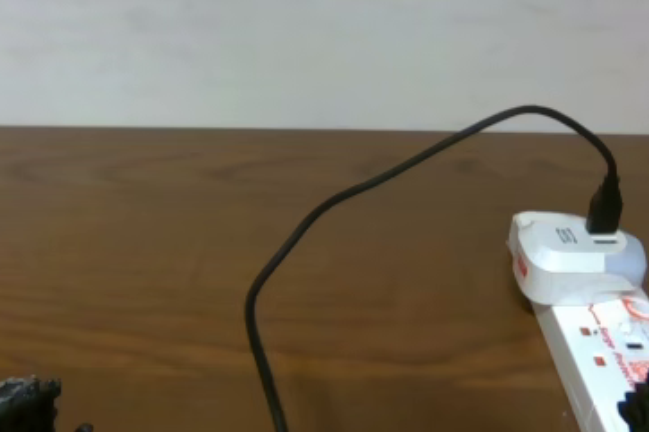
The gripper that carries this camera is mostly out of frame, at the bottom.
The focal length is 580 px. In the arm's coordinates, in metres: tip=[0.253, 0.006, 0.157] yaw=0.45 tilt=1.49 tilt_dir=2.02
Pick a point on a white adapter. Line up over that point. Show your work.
White adapter: pixel (579, 269)
Spot straight below the gripper: below the picture
Gap right in the picture ≈ 0.135 m
Gap up in the picture ≈ 0.200 m
Picture right, in the arm's axes = (cos(yaw), sin(yaw)) = (cos(0.45), sin(0.45)) = (0.900, 0.435)
Picture up, in the arm's axes = (-sin(yaw), cos(yaw)) = (-0.435, 0.900)
Move = gap right * picture right + gap up * picture up = 0.135 * (0.900, 0.435) + 0.200 * (-0.435, 0.900) = (0.035, 0.239) m
New position = tip + move = (0.253, 0.006) + (0.035, 0.239) = (0.288, 0.245) m
Distance to move = sqrt(0.035^2 + 0.239^2) = 0.242 m
Lined up before the move (within 0.02 m)? 0.242 >= 0.02, so no
